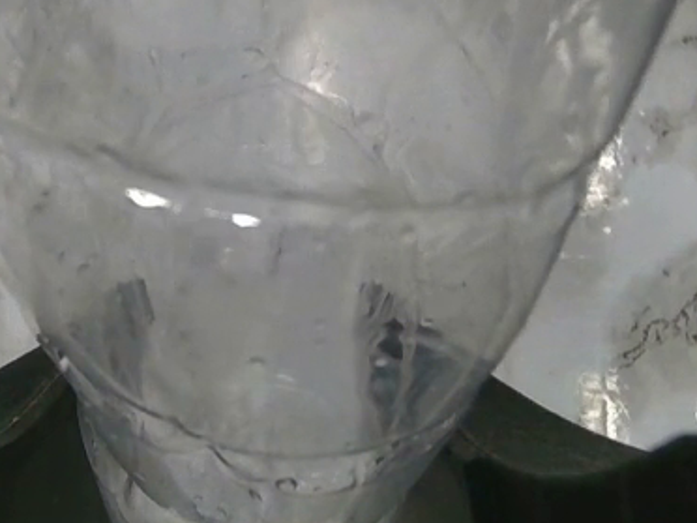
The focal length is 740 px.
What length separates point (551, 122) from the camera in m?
0.247

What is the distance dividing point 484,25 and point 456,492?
0.653 ft

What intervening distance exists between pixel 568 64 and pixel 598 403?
0.112 meters

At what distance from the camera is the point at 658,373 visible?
0.248 meters

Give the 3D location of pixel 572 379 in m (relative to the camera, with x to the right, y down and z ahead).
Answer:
(0.073, 0.038, 0.249)

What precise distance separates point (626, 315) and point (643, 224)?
0.102 ft

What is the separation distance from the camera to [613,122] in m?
0.254

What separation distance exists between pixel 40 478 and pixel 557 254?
0.666ft

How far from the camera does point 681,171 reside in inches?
9.95

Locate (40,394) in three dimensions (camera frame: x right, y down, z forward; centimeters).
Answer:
(-3.9, 1.7, 9.1)

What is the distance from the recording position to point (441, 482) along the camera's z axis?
81 millimetres

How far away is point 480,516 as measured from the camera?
0.224 feet

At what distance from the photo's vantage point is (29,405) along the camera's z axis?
0.087m

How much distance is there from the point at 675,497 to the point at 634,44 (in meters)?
0.244

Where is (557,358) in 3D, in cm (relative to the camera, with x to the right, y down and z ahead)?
(6.8, 3.2, 25.0)

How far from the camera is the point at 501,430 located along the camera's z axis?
0.278ft

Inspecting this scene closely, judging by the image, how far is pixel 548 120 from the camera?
0.808 ft

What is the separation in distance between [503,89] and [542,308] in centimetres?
7.4
